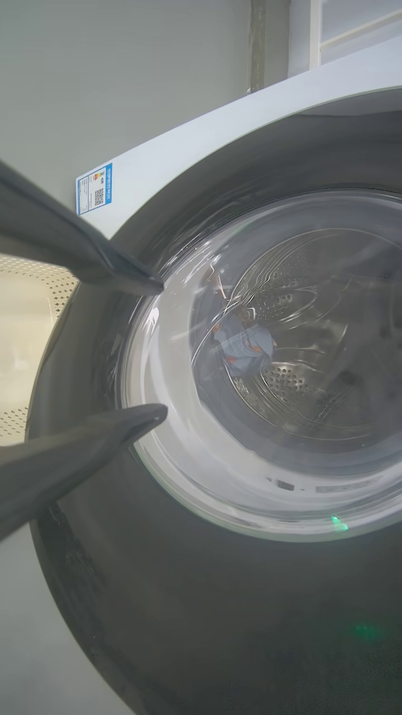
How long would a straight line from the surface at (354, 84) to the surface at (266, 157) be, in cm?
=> 11cm
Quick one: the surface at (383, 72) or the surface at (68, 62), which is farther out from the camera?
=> The surface at (68, 62)
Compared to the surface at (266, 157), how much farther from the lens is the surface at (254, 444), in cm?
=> 12cm
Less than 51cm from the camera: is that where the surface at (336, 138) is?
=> Yes
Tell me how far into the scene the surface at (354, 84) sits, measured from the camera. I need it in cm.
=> 25cm
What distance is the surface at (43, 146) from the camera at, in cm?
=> 47cm
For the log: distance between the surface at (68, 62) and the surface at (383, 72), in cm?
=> 58cm
